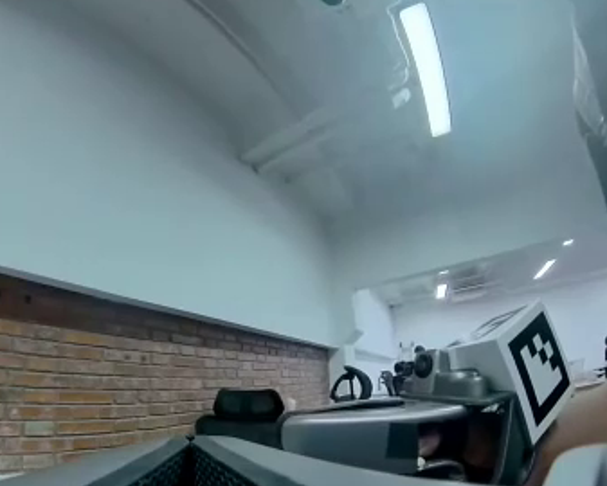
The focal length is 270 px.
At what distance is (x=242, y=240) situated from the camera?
1.781m

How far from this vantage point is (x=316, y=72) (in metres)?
2.128

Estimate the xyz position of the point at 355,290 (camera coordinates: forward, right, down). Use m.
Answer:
(3.236, 0.606, 0.527)

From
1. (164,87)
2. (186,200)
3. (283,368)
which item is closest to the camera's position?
(186,200)

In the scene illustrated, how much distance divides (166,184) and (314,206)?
2372mm

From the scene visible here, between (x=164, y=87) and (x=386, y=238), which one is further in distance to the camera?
(x=386, y=238)

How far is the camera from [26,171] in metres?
0.612

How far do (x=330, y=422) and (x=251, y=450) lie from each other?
7.2 cm

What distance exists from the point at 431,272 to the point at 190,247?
2701 millimetres

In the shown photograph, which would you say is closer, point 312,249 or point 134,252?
point 134,252

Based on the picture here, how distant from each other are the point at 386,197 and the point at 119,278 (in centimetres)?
333.1

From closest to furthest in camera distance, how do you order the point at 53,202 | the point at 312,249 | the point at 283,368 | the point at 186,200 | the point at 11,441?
the point at 11,441 < the point at 53,202 < the point at 186,200 < the point at 283,368 < the point at 312,249

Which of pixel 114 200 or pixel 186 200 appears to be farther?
pixel 186 200

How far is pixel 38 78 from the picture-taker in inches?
29.27

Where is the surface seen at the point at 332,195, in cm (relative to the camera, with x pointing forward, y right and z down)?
(340.1, 34.2, -55.6)

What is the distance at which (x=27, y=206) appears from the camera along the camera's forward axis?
59.0 centimetres

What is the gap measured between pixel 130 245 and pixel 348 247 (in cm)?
282.3

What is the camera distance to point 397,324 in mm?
6596

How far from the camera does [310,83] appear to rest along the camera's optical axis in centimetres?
220.3

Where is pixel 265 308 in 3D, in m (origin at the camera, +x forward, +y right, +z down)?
(1.777, -0.236, 0.432)

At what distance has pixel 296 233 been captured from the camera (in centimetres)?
275.2

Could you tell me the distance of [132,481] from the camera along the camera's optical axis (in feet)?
0.158

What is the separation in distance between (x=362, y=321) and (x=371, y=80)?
2.484 metres
